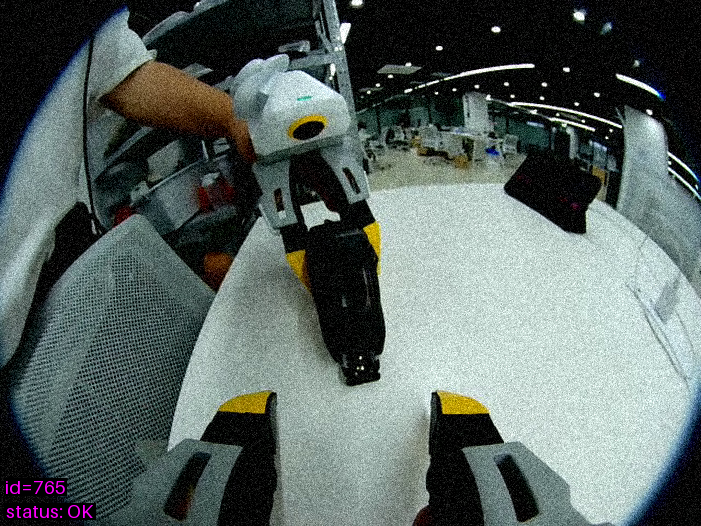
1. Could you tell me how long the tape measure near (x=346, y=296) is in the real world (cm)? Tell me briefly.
The longest side of the tape measure near (x=346, y=296) is approximately 12.2 centimeters.
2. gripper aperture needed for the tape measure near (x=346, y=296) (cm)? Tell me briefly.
A grasp on the tape measure near (x=346, y=296) requires a jaw opening of about 4.5 centimeters.
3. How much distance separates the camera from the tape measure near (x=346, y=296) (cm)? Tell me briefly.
From where the picture was taken, the tape measure near (x=346, y=296) is about 15.4 centimeters away.
